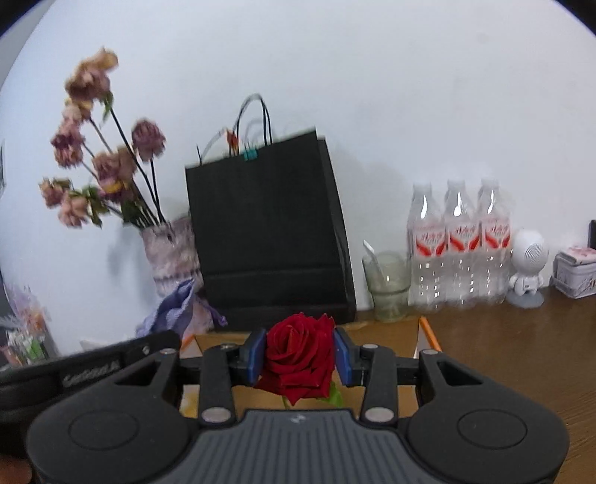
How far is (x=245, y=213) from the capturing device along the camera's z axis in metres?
0.44

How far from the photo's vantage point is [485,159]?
0.39 metres

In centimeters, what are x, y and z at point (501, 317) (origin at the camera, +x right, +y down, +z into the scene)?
(34.9, 8.3, 37.8)

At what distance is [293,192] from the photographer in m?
0.40

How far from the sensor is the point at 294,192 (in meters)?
0.40

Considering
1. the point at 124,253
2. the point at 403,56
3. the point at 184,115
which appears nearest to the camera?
the point at 403,56

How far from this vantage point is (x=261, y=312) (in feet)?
1.57

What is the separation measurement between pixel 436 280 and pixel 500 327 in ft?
0.48

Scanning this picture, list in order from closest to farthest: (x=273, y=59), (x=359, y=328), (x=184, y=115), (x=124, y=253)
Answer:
(x=359, y=328) < (x=273, y=59) < (x=184, y=115) < (x=124, y=253)

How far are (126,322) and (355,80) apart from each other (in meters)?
0.95

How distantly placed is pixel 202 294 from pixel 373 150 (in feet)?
1.42

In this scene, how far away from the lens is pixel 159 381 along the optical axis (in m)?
0.07

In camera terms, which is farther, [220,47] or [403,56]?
[220,47]

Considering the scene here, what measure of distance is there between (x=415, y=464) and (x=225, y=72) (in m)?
0.64

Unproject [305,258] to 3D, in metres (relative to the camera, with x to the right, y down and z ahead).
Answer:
(0.011, -0.017, 0.424)

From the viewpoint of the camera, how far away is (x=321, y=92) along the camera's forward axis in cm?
43.3

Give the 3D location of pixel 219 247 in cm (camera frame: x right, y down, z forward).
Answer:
(-13.6, -3.8, 46.6)

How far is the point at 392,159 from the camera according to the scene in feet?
1.46

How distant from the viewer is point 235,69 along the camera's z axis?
1.481 feet

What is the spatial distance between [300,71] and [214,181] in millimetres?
267

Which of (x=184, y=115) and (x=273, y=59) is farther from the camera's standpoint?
(x=184, y=115)

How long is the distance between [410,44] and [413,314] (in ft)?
1.66

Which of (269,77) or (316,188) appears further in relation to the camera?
(269,77)
